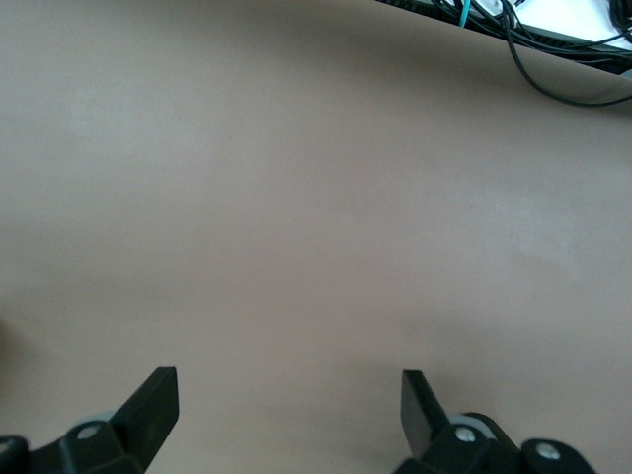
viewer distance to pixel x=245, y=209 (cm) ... 54.3
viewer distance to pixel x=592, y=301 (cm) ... 57.9
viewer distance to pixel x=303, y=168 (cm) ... 54.2
